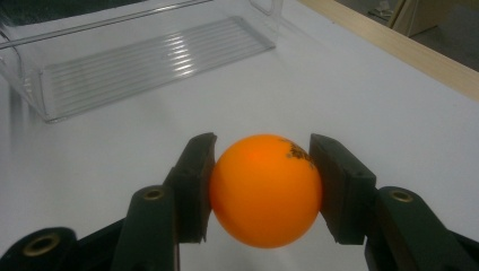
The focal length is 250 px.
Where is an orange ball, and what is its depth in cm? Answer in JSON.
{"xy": [264, 182], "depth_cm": 6.4}
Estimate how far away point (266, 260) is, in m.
0.149
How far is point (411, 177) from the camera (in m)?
0.186
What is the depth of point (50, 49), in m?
0.278
